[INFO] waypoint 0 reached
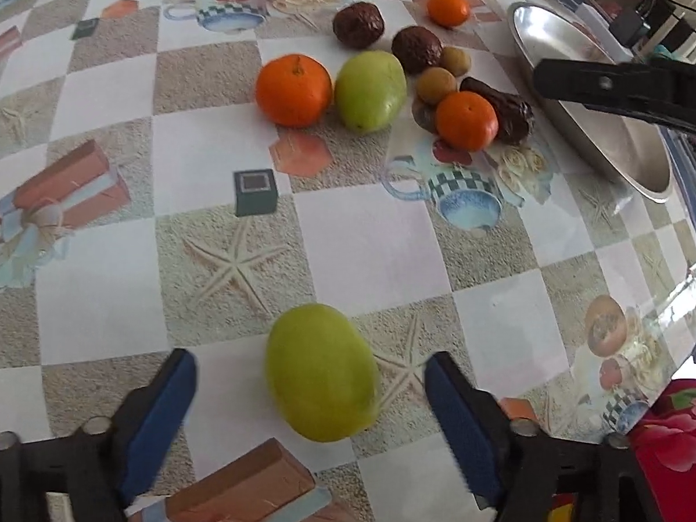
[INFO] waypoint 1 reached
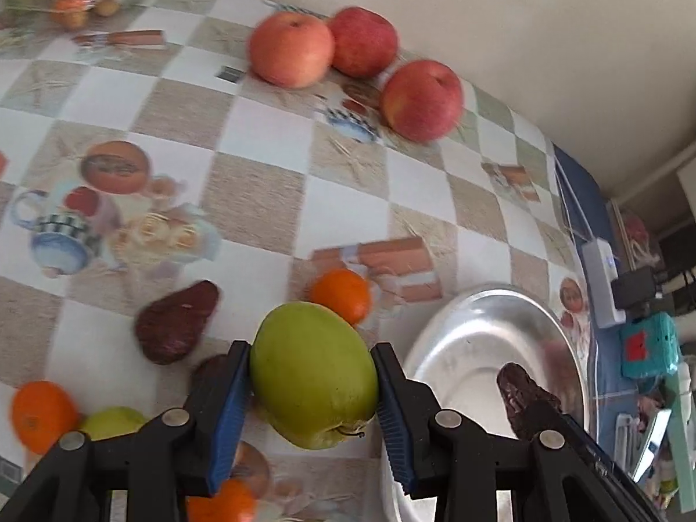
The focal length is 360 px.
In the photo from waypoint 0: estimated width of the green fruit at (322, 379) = 37 mm
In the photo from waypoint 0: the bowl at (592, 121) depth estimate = 239 mm
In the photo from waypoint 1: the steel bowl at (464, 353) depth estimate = 243 mm
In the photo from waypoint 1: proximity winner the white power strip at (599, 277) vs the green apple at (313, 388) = The green apple
